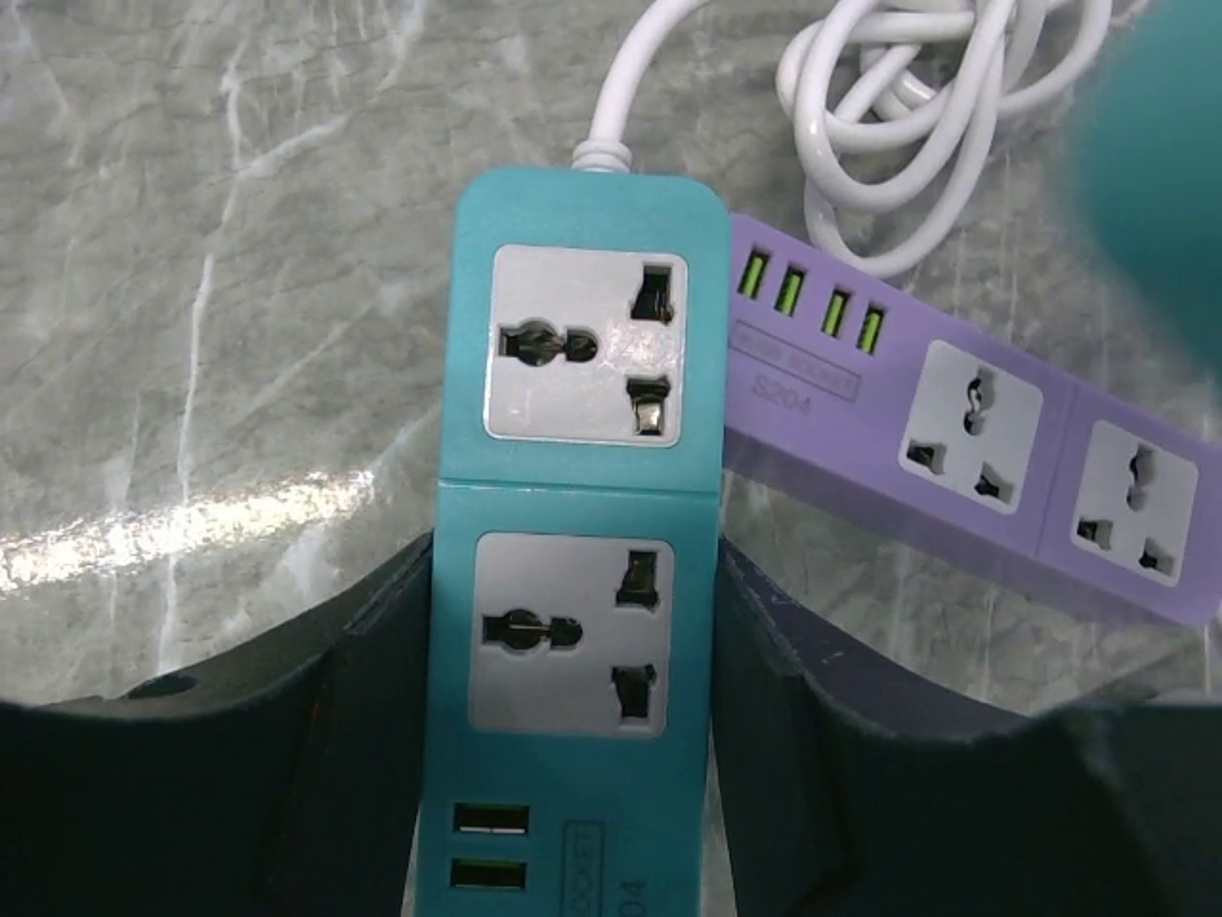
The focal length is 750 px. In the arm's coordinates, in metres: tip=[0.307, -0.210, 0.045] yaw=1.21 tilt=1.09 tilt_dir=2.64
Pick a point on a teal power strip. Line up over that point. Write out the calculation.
Teal power strip: at (583, 383)
Spot straight below the gripper: (578, 552)
Offset right in the picture: about -0.006 m
Offset up in the picture: about 0.027 m
Picture right, in the arm's axes = (cos(yaw), sin(yaw)) = (cos(1.21), sin(1.21)) = (0.353, 0.936)
Picture up, in the arm's axes = (-sin(yaw), cos(yaw)) = (-0.936, 0.353)
Move = offset right * picture right + offset up * picture up = -0.006 * (0.353, 0.936) + 0.027 * (-0.936, 0.353) = (-0.027, 0.004) m
Target = tip + move = (0.307, -0.210) + (-0.027, 0.004) = (0.280, -0.206) m
Distance to move = sqrt((-0.027)^2 + 0.004^2) = 0.027 m
Already lined up (within 0.02 m)? 0.027 >= 0.02, so no
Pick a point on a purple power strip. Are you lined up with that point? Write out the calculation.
Purple power strip: at (974, 449)
Spot straight below the gripper: (578, 552)
Offset right in the picture: about 0.095 m
Offset up in the picture: about 0.027 m
Picture right, in the arm's axes = (cos(yaw), sin(yaw)) = (cos(1.21), sin(1.21)) = (0.353, 0.936)
Picture up, in the arm's axes = (-sin(yaw), cos(yaw)) = (-0.936, 0.353)
Move = offset right * picture right + offset up * picture up = 0.095 * (0.353, 0.936) + 0.027 * (-0.936, 0.353) = (0.008, 0.098) m
Target = tip + move = (0.307, -0.210) + (0.008, 0.098) = (0.315, -0.112) m
Distance to move = sqrt(0.008^2 + 0.098^2) = 0.098 m
Lined up (within 0.02 m)? 0.098 >= 0.02, so no
